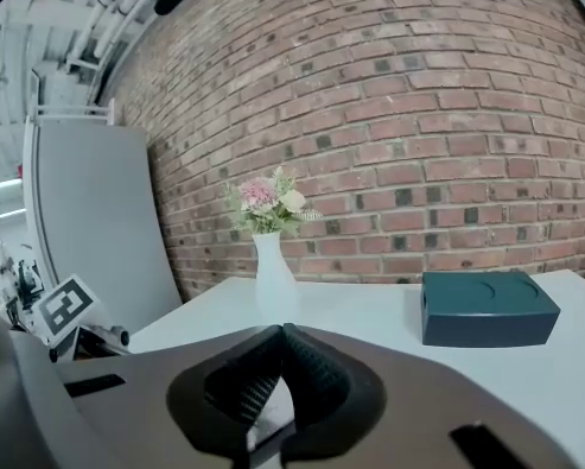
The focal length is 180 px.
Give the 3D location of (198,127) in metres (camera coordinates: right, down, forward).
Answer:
(-0.383, -0.446, 0.621)

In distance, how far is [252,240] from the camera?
0.641 m

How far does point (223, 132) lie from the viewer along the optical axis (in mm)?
581

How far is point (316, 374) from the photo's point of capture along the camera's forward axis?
0.235 ft

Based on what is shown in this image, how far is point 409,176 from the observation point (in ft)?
1.334

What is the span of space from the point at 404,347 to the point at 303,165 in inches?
19.55

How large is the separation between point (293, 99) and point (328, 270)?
53.5cm

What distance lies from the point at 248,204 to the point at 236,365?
245 millimetres

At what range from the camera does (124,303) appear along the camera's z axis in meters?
0.593

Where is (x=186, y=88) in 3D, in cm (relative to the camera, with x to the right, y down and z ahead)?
(-47.0, -66.9, 60.1)

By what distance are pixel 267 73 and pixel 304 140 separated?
28.3 centimetres

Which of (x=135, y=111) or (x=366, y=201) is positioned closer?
(x=366, y=201)

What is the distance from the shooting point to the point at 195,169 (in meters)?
0.676

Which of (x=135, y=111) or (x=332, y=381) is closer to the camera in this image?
(x=332, y=381)

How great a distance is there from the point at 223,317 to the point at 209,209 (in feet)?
1.465

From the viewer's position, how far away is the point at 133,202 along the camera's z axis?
657mm

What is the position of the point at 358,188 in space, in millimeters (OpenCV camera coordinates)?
(179, -124, 462)

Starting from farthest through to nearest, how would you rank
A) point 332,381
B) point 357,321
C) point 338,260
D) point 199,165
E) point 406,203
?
point 199,165 → point 338,260 → point 406,203 → point 357,321 → point 332,381

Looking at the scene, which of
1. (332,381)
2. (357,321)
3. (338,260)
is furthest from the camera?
(338,260)

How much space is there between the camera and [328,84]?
0.419 m

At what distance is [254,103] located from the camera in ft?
1.676

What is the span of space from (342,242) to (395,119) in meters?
0.366

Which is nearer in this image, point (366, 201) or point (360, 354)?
point (360, 354)
